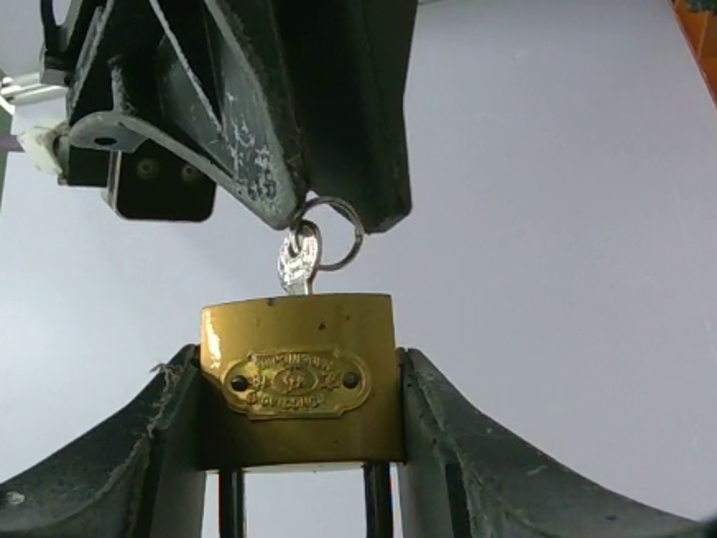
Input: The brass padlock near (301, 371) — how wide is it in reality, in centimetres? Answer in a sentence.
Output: The real-world width of the brass padlock near (301, 371) is close to 3.3 centimetres.
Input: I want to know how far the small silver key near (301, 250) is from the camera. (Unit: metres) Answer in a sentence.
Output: The range from the camera to the small silver key near (301, 250) is 0.141 metres.
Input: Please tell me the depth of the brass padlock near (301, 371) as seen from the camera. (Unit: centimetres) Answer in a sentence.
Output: The camera sees the brass padlock near (301, 371) at a depth of 12.5 centimetres.
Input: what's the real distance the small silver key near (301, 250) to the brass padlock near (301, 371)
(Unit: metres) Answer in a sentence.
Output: The straight-line distance between the small silver key near (301, 250) and the brass padlock near (301, 371) is 0.027 metres.
